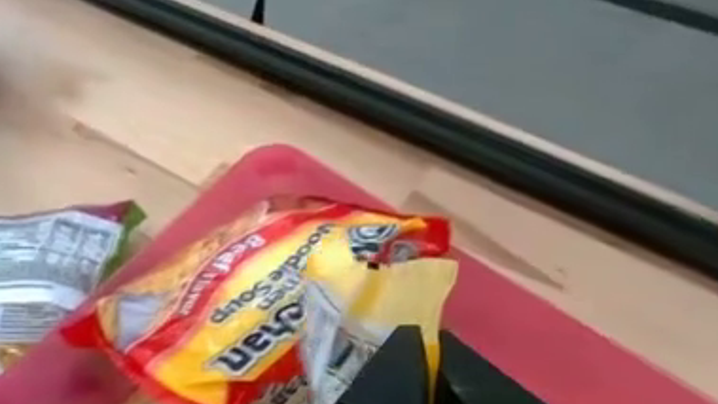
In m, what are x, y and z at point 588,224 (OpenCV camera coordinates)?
(0.132, 0.013, 0.352)

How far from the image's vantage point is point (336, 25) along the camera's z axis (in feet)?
6.13

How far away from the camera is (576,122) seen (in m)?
1.56

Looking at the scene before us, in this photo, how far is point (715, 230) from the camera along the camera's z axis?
0.33m

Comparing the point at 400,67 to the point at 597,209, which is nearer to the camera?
the point at 597,209

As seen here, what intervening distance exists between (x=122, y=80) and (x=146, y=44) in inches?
1.56

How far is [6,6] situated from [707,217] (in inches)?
21.25

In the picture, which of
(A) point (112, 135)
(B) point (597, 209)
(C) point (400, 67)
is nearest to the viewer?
(B) point (597, 209)

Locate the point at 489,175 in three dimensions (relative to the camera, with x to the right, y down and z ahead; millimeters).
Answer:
(80, -16, 378)

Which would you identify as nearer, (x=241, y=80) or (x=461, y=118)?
(x=461, y=118)

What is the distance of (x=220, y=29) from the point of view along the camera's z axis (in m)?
0.46

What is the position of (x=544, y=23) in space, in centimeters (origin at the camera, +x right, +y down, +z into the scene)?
(53.3, -50.7, 179.9)

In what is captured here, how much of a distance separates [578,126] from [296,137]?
130.0cm

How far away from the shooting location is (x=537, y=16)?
71.81 inches

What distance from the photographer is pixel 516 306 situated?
320 mm

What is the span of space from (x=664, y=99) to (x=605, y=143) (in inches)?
8.84

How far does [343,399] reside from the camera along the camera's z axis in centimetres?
7.4

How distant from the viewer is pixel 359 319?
0.402 feet

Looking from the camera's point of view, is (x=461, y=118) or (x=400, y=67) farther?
(x=400, y=67)

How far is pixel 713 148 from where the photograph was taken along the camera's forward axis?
1.48 meters

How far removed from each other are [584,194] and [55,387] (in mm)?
288

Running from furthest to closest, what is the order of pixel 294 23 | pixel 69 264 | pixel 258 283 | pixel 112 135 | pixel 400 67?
pixel 294 23 → pixel 400 67 → pixel 112 135 → pixel 69 264 → pixel 258 283

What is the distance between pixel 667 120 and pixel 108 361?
1.56 m
